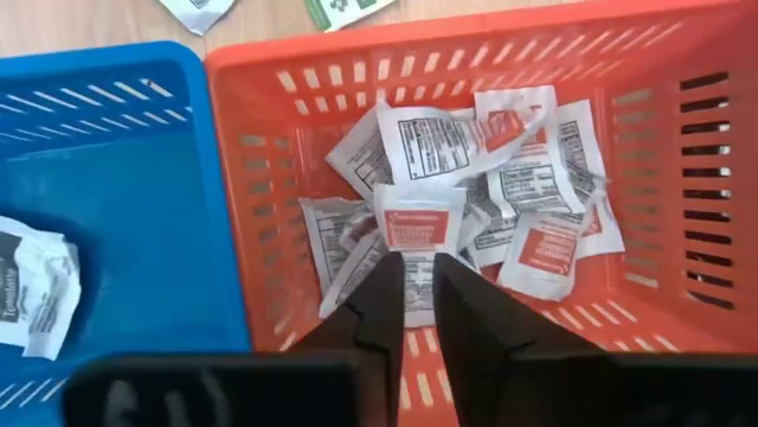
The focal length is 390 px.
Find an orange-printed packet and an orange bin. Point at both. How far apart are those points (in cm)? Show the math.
Orange-printed packet: pixel (538, 267), depth ≈ 15.3 cm
Orange bin: pixel (656, 57), depth ≈ 12.5 cm
Gap across the image ≈ 7.8 cm
Depth gap = 15.3 - 12.5 = 2.8 cm
Total distance = √(gap across the image² + depth gap²) = √(7.8² + 2.8²) = 8.3 cm
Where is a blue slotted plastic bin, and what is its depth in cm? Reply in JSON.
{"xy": [111, 166], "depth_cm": 14.6}
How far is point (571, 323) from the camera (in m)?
0.150
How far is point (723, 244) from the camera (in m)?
0.118
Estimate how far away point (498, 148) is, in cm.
14.0
